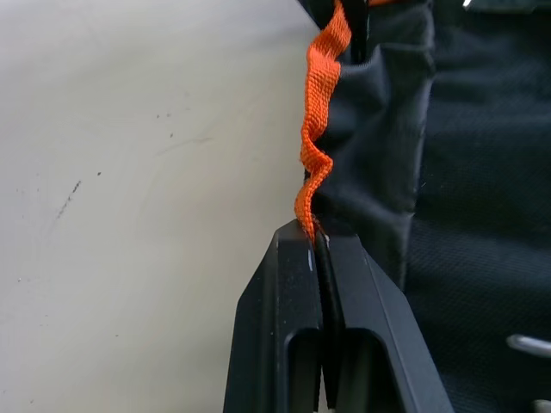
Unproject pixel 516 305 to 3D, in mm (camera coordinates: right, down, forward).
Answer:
(58, 25, 81)

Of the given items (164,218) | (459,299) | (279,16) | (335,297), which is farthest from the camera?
(279,16)

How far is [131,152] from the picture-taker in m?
0.131

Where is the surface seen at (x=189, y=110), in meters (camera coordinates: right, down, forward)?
(-0.034, -0.037, 0.133)

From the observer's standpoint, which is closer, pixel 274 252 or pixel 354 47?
pixel 274 252

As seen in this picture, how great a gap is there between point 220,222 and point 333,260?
0.045 meters

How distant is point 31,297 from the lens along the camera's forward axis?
111mm

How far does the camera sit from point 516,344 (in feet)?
0.250

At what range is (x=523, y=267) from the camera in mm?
86

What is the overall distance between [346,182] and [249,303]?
0.179 ft

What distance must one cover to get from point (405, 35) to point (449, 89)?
0.027m

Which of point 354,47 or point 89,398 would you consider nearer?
point 89,398

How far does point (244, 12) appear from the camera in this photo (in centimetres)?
14.9

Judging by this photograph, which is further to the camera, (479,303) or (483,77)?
(483,77)

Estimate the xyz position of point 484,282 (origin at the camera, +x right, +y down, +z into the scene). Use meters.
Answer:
(0.053, 0.020, 0.085)

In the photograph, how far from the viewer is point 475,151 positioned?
104 millimetres

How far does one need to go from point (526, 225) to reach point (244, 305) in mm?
81

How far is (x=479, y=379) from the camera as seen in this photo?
0.074m

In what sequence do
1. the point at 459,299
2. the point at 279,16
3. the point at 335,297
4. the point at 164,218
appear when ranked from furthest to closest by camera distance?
1. the point at 279,16
2. the point at 164,218
3. the point at 459,299
4. the point at 335,297

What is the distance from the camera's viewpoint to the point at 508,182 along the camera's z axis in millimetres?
97

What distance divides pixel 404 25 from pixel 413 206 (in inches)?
2.89

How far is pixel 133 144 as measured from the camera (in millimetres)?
132
